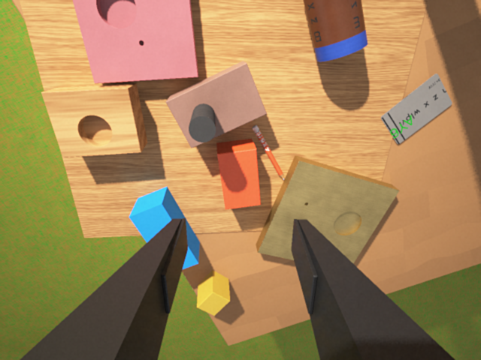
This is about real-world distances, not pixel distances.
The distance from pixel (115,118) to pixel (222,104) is 121 mm.
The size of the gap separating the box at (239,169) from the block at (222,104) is 19 mm.
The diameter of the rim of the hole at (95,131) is 37 mm.
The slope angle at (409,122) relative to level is 0 deg.
